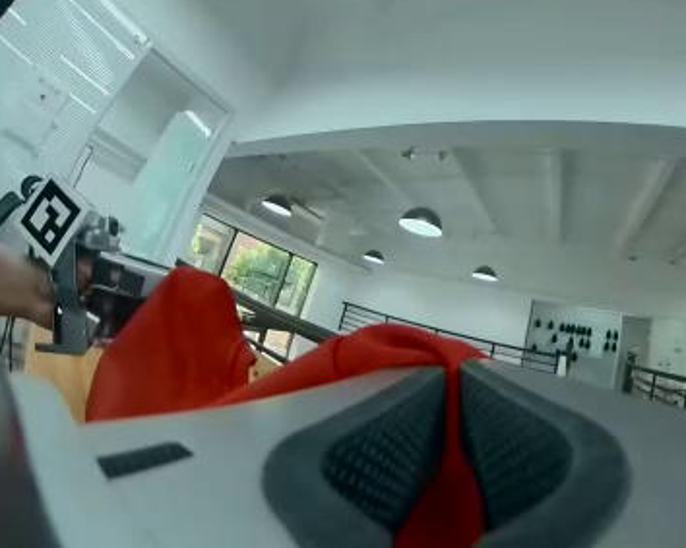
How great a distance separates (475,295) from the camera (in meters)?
6.78

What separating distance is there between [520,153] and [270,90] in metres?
3.45

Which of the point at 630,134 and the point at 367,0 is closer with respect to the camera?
the point at 630,134

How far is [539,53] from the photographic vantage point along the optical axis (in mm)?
1114

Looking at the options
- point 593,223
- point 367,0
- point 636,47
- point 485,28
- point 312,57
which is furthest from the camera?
point 593,223

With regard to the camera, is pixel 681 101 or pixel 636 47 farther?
pixel 636 47

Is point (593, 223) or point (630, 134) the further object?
point (593, 223)

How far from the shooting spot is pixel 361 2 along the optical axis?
2167 millimetres

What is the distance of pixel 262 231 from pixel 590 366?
873.9 cm

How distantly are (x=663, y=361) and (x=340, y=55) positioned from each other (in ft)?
26.81

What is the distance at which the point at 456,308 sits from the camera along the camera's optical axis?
274.65 inches

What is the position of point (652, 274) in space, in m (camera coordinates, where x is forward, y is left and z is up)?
(4.069, -6.563, -0.356)

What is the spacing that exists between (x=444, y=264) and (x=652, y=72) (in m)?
6.66

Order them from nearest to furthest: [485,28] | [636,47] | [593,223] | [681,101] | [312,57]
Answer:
[681,101] → [636,47] → [485,28] → [312,57] → [593,223]

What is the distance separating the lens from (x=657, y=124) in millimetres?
648

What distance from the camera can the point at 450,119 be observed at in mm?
1358

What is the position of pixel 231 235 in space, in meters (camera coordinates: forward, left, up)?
(7.286, 2.701, 0.858)

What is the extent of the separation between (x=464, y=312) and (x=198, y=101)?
6.66 metres

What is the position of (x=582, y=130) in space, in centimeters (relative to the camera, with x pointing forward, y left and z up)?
(93.2, -108.1, 65.8)

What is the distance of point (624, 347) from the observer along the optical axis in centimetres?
472.6

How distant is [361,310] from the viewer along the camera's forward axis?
8412 millimetres

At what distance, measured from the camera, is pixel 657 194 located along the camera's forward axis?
2402 mm

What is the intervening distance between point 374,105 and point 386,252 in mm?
6441
